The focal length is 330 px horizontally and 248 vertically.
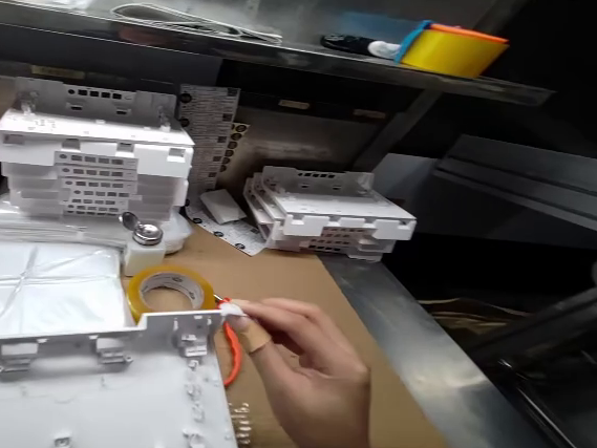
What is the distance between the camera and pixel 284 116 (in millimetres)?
624

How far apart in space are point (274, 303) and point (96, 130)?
30.7 centimetres

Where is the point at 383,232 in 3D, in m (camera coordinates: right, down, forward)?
(0.130, 0.017, 0.666)

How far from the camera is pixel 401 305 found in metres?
0.661

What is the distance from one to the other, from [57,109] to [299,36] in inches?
14.57

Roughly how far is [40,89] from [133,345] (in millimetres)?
429

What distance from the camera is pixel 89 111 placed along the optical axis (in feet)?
1.212

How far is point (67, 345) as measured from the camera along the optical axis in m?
0.207

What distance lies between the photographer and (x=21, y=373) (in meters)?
0.182

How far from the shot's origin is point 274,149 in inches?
26.23

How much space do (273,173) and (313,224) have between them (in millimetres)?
153

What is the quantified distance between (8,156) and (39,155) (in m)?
0.034

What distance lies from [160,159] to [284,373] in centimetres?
30.0

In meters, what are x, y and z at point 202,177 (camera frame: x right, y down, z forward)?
(-0.176, -0.119, 0.622)

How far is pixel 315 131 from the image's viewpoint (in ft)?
2.184

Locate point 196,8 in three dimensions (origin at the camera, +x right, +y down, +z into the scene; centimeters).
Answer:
(-12.0, -37.4, 39.0)

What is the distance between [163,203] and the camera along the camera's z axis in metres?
0.444

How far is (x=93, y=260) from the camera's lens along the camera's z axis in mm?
415
